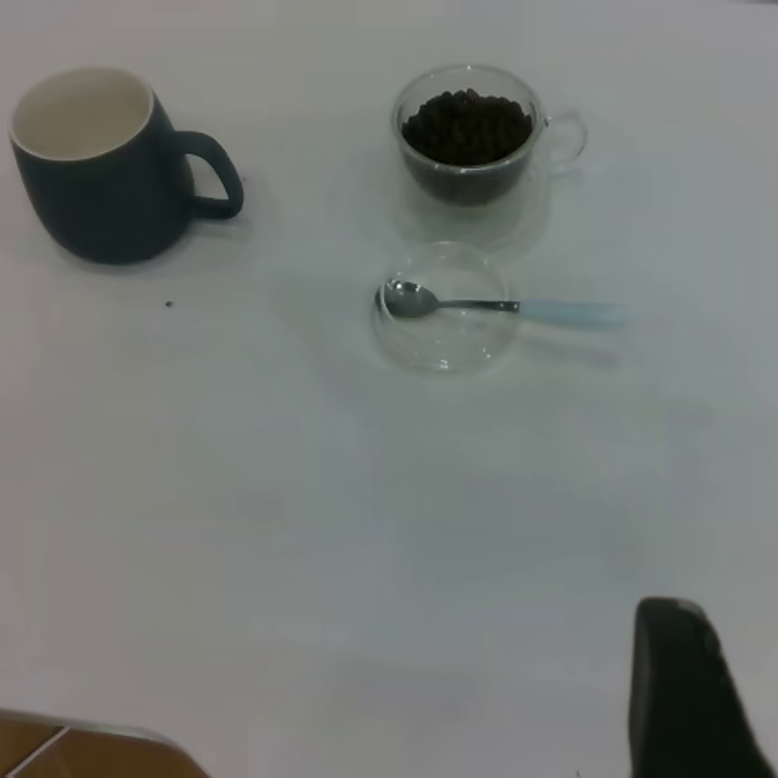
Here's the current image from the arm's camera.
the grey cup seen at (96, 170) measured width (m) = 0.092
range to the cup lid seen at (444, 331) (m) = 0.558
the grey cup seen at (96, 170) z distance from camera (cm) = 53.2
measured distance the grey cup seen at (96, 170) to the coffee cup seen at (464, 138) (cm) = 20.0
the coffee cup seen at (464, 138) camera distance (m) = 0.556
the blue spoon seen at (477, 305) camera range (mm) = 567
